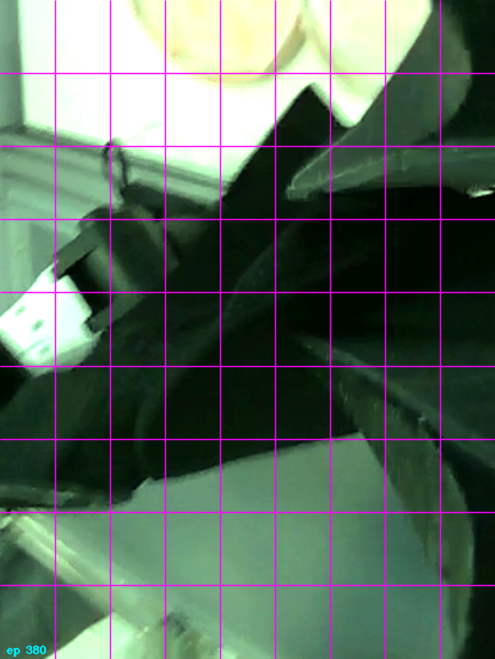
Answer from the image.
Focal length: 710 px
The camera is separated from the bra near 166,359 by 14.6 cm.
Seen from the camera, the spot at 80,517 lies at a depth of 90.1 cm.
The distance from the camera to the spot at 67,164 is 68.6 cm.
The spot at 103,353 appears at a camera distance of 15.8 cm.
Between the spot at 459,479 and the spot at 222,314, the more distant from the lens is the spot at 222,314.
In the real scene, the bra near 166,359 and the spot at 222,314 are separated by 1.5 cm, point to point.
